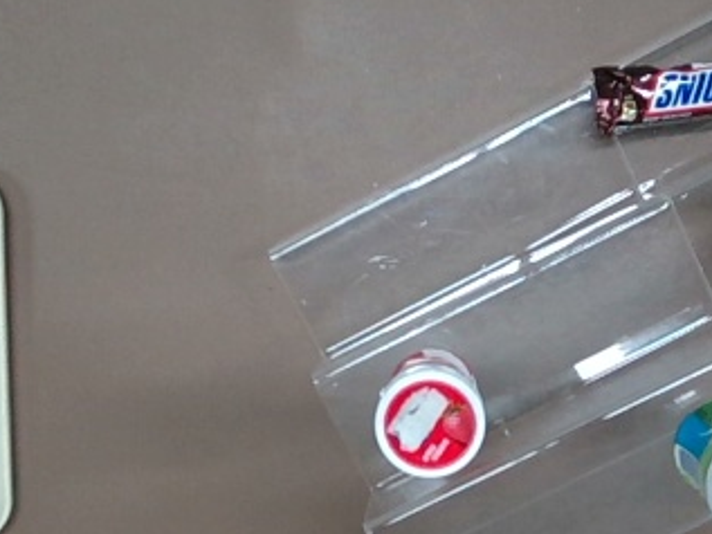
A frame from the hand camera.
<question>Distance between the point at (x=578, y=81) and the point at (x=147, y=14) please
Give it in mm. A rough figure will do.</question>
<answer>268mm.</answer>
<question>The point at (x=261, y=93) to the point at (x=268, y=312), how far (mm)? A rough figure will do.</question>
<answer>138mm.</answer>
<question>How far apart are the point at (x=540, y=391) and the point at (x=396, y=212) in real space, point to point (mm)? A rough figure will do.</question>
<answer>148mm.</answer>
